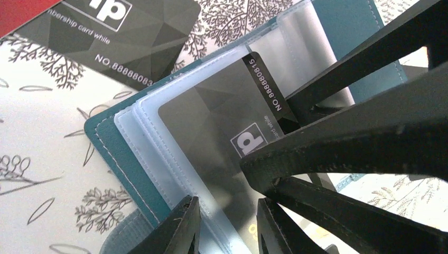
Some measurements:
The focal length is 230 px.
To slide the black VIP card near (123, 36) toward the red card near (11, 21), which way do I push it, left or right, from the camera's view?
left
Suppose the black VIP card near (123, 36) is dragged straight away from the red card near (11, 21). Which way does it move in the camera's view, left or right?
right
